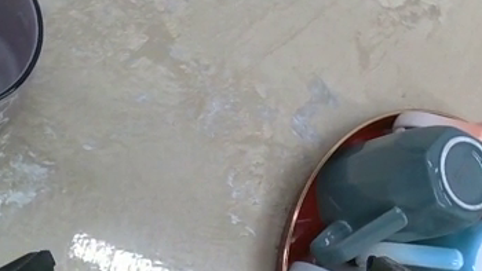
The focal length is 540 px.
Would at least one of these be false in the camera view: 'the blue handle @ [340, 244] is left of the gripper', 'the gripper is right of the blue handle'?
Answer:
Yes
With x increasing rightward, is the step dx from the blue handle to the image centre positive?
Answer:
No
